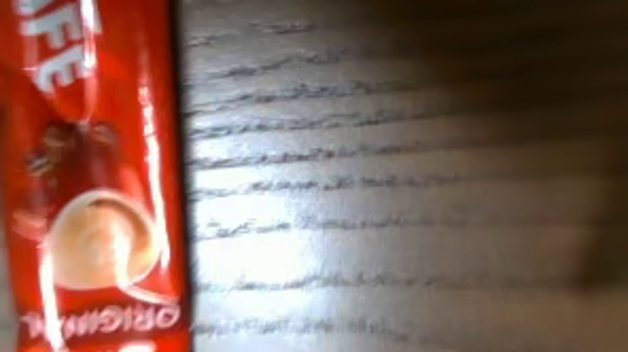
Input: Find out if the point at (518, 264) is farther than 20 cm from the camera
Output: no
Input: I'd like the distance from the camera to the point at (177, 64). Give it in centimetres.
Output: about 9.8 cm
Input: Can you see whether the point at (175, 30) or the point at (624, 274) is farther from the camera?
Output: the point at (624, 274)
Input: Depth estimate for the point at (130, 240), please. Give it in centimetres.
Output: about 10.1 cm
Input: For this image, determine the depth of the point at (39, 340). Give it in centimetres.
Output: about 10.5 cm
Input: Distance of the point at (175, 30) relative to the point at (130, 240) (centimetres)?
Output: about 3.2 cm
